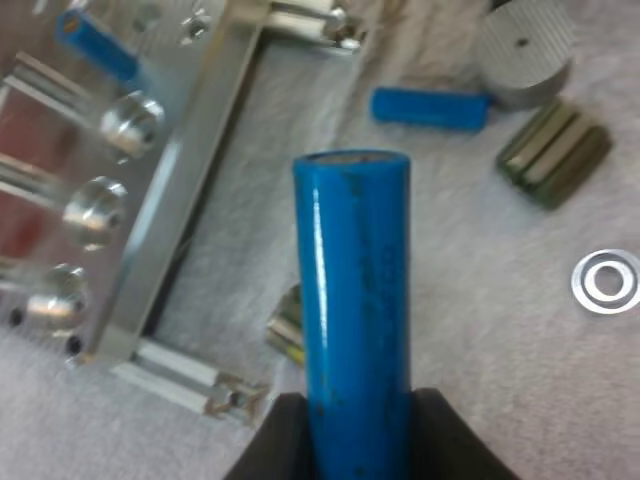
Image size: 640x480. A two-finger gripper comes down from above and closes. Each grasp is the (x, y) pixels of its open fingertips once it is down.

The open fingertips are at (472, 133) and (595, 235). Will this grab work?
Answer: Yes

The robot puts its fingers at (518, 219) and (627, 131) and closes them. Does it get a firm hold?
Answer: Yes

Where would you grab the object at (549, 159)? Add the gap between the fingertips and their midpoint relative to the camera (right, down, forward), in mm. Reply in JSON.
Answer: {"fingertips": [[507, 207], [599, 111]], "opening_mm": 65, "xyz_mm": [110, -45, 305]}

